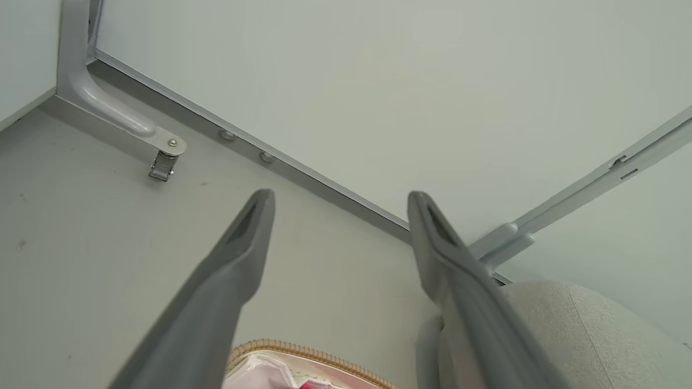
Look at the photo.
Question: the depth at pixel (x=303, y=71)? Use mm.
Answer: About 584 mm.

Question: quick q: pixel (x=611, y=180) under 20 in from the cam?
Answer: No.

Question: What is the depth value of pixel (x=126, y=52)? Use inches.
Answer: Somewhere near 22.6 in.

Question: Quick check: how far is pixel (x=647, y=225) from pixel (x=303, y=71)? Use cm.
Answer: It's about 86.7 cm.

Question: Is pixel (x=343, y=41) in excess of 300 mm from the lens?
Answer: Yes.

